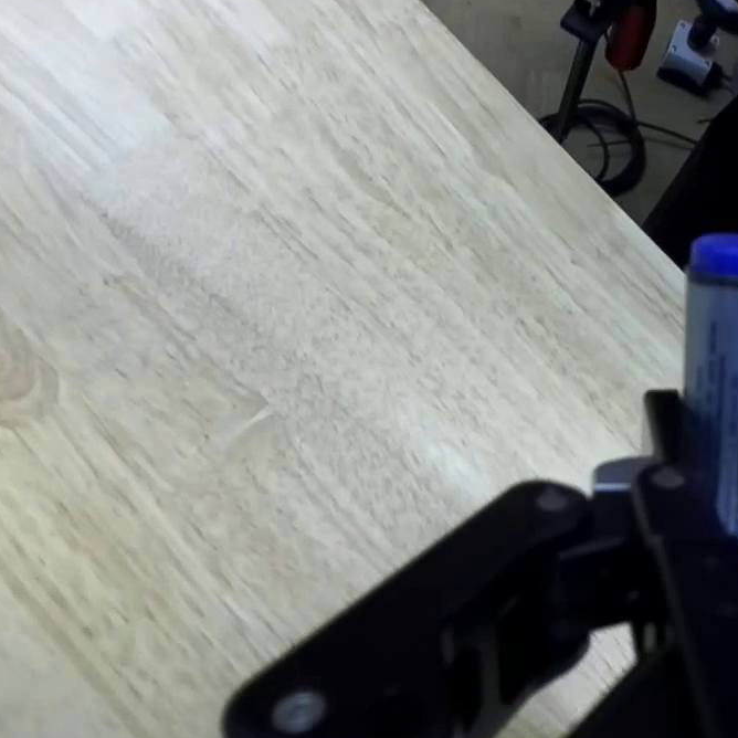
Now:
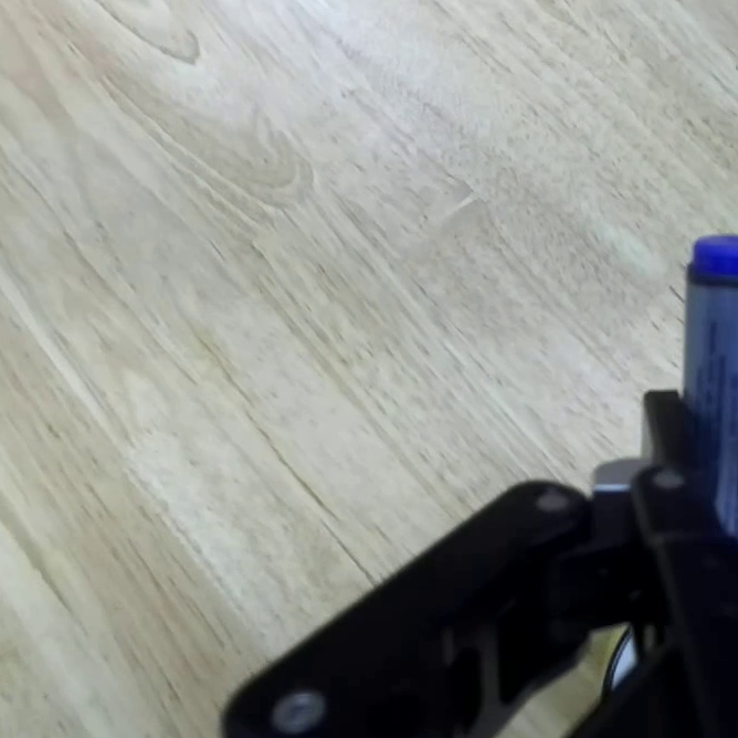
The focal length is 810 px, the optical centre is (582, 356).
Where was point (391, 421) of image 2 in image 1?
[149, 707]
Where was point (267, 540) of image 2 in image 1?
out of view
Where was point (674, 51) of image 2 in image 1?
[505, 240]
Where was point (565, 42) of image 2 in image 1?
[383, 226]
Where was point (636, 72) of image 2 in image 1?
[464, 263]
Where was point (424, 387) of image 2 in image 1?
[196, 657]
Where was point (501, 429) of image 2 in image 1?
hidden
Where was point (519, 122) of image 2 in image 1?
[327, 318]
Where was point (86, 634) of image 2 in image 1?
out of view
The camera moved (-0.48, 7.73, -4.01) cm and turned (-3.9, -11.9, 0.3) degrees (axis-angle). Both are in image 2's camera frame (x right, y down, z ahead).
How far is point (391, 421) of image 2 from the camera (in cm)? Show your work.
Same point in image 1: (149, 707)
Lens distortion: small
With the camera's turn undone = (149, 707) rotated by (3.9, 11.9, -0.3) degrees = (356, 620)
Disparity in y = 620 - 421 = 199 px
Pixels from centre = 620 - 356 = 264 px
Depth = (focal length * move down - pixels from centre * move ahead) / disparity = (810 * 7.73 - 264 * (-4.01)) / 199 = (6261.3 - (-1058.64)) / 199 = 7319.94 / 199 = 36.8 cm
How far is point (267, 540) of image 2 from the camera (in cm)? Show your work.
Same point in image 1: out of view, so can't triangulate
Depth ≈ 35.6 cm
